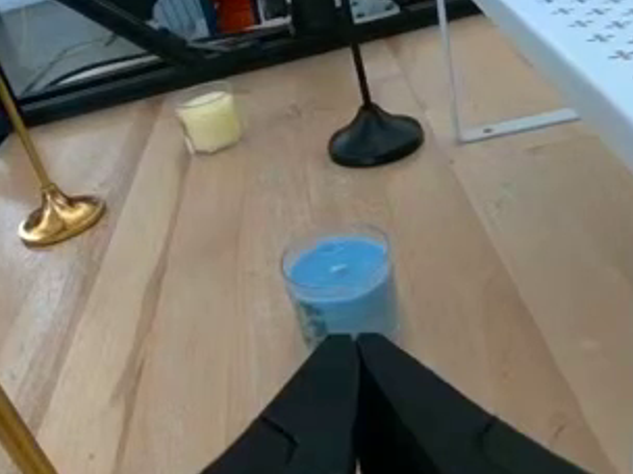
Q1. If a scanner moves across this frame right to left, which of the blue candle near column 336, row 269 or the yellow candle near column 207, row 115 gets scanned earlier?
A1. The blue candle

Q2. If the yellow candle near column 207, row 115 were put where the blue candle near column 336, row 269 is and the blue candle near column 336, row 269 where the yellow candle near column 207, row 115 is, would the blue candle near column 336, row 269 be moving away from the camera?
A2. Yes

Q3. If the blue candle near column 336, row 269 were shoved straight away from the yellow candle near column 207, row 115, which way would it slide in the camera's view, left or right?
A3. Right

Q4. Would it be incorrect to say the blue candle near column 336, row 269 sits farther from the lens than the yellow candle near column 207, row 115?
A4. Yes

